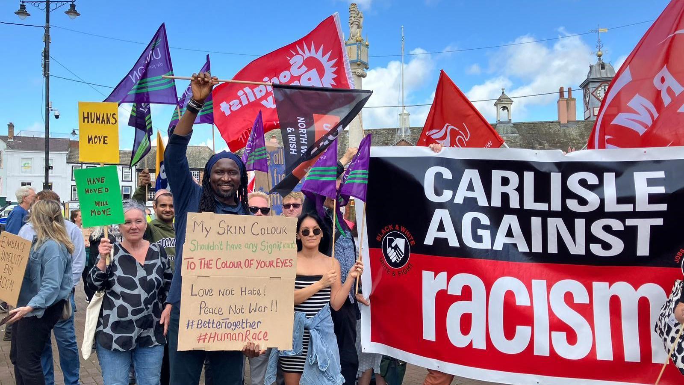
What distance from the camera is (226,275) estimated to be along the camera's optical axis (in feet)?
9.82

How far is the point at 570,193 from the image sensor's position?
3713 millimetres

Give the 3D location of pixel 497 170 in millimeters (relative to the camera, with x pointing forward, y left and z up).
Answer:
(3859, -1155, 164)

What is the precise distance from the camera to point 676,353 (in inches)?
125

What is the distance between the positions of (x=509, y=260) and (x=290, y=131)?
182cm

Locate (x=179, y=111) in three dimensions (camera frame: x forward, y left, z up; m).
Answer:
(6.31, 1.97, 0.98)

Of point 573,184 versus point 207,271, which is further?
point 573,184

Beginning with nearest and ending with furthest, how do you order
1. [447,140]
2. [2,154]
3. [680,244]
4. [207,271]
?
[207,271] < [680,244] < [447,140] < [2,154]

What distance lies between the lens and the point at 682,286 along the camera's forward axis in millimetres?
3213

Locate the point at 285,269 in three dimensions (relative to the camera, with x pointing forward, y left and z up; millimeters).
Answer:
(3098, 338, -458)

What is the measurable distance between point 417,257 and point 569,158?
1316 mm

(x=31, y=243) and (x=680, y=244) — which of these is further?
(x=31, y=243)

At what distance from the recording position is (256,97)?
6.73 meters

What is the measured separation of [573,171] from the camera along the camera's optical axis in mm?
3746

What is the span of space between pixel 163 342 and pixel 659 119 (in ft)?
13.4

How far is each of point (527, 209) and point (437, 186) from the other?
664 mm

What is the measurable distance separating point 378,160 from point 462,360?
162 centimetres

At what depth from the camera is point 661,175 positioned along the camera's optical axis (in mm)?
3572

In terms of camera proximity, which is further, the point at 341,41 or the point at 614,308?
the point at 341,41

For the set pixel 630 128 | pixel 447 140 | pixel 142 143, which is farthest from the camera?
pixel 142 143

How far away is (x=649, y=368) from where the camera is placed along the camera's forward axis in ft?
11.3

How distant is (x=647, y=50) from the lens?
13.7 ft

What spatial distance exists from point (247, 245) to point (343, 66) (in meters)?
3.46
